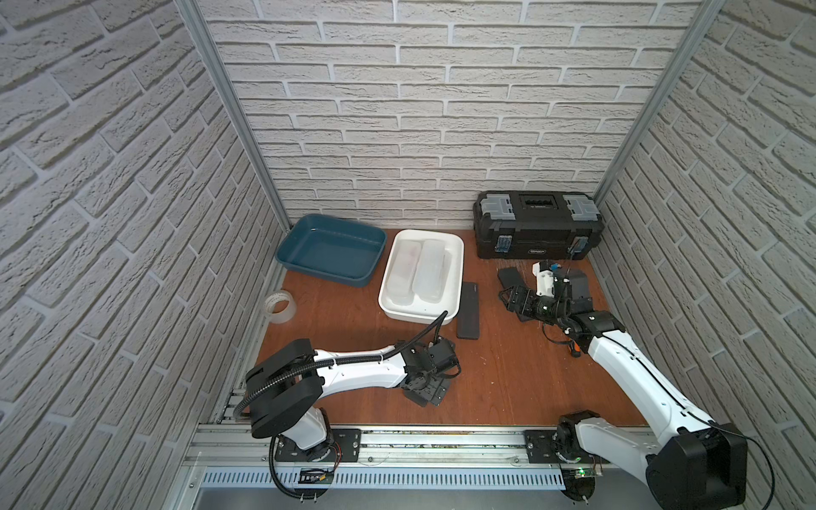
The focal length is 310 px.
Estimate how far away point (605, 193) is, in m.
1.101
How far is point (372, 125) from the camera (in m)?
0.952
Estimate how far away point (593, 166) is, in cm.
107.0
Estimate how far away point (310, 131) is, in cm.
97.0
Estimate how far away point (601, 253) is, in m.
1.148
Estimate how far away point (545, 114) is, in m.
0.925
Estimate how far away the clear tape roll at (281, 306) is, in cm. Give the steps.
Real span ≈ 11.0 cm
Edges: (281, 289), (281, 324)
Span in pixels = 324 − 289 = 35 px
Distance from the camera = focal length × real span / span in pixels = 310 × 11.0 / 35 = 97.4 cm
